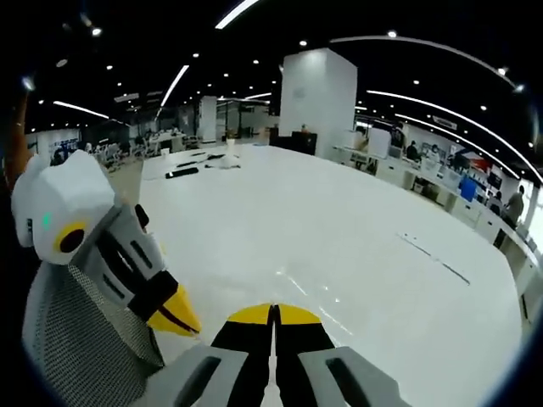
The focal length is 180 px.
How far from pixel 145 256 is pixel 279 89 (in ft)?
12.002

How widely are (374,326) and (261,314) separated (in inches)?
8.74

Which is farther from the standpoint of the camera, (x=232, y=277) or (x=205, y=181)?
(x=205, y=181)

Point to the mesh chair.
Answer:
[76, 356]

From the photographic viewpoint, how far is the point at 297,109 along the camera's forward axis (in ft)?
8.214

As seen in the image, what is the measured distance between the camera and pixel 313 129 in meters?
2.426

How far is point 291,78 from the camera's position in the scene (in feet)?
7.796

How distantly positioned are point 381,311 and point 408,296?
0.264 feet

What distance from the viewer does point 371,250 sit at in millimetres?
359

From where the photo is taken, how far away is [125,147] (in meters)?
3.887

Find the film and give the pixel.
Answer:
(309, 301)

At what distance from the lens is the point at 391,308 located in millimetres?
222

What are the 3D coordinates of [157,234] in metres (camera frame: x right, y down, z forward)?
(-0.267, 0.041, 0.354)

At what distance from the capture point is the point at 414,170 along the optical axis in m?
1.721

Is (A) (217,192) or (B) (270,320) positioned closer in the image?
(B) (270,320)

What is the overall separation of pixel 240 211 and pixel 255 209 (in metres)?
0.045

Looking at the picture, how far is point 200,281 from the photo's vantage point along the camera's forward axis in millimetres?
263

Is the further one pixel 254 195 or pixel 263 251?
pixel 254 195

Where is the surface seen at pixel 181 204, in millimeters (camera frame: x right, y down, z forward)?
(-271, -36, 489)
